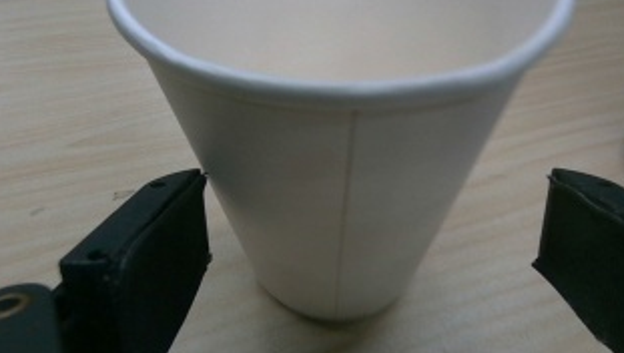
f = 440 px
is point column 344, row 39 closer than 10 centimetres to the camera no
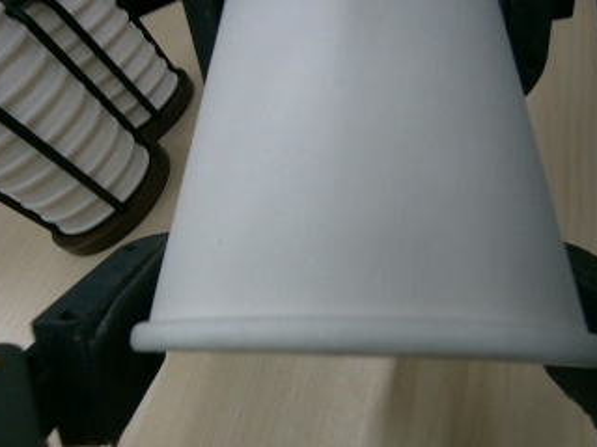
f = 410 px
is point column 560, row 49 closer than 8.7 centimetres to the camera no
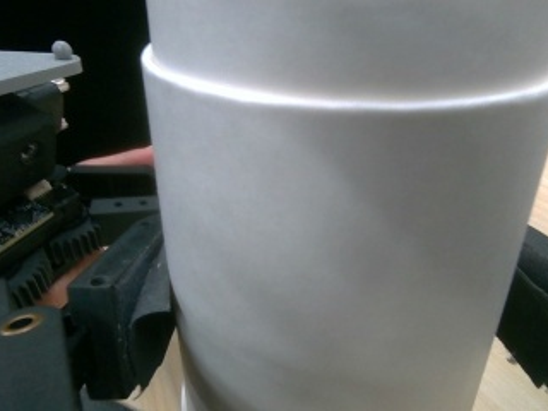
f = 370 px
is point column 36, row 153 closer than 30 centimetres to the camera yes
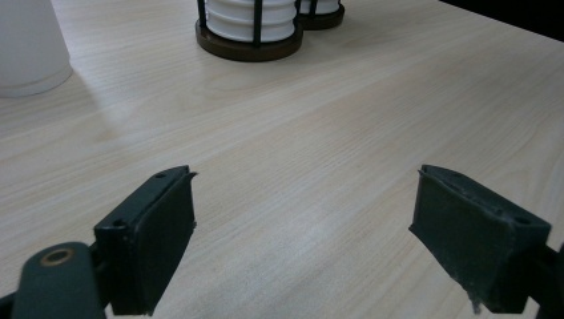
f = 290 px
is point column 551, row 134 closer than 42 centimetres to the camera yes
